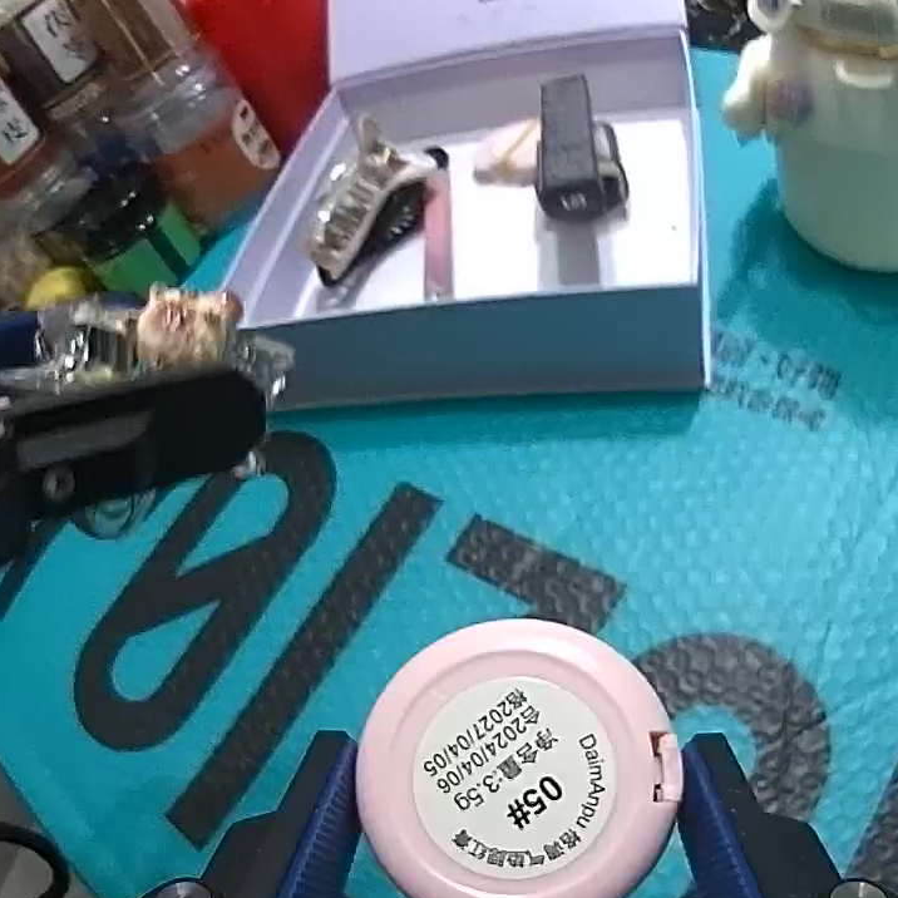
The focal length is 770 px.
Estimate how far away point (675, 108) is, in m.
0.403
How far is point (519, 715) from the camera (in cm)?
10.9
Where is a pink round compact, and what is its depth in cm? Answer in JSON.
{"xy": [519, 766], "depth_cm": 10.7}
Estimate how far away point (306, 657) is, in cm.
29.6
